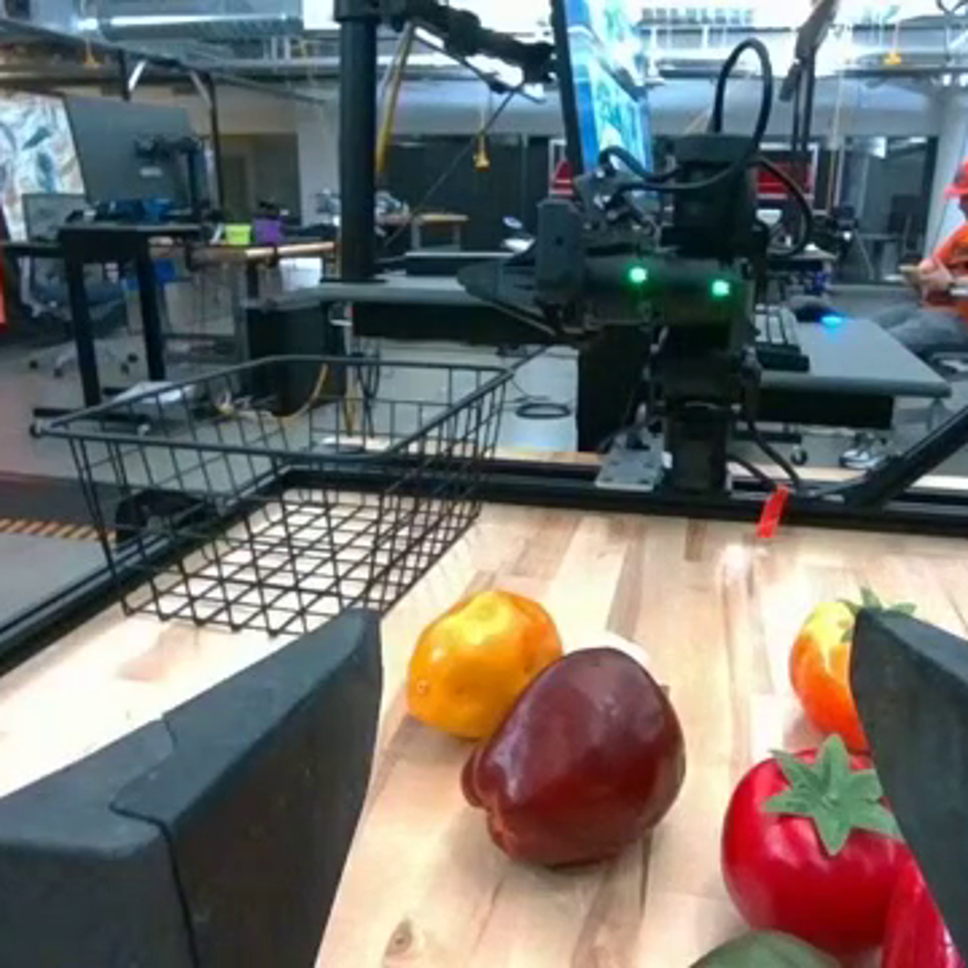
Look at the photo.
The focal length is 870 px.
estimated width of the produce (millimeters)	86
